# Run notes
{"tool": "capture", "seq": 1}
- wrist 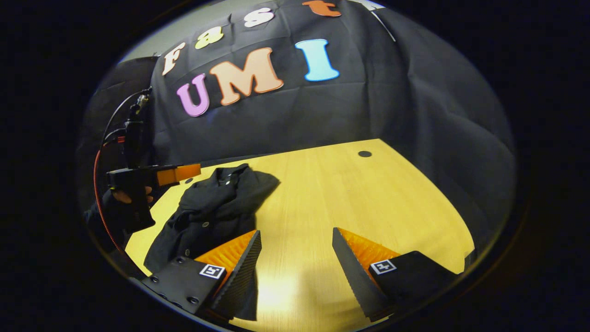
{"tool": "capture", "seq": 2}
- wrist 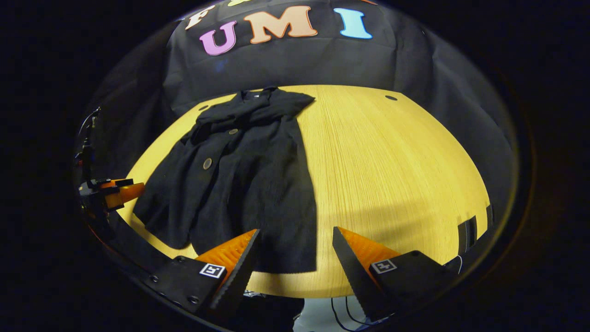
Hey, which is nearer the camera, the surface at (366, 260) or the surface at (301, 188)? The surface at (366, 260) is closer to the camera.
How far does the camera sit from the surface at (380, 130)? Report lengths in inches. About 11.1 inches from the camera.
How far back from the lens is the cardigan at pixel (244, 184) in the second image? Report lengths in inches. The camera is 8.2 inches from the cardigan at pixel (244, 184) in the second image.
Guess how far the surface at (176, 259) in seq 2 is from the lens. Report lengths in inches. 2.5 inches.
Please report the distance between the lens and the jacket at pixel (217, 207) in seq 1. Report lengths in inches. The camera is 15.7 inches from the jacket at pixel (217, 207) in seq 1.
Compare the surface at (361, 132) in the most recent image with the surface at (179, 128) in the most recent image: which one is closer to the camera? The surface at (361, 132) in the most recent image is nearer.
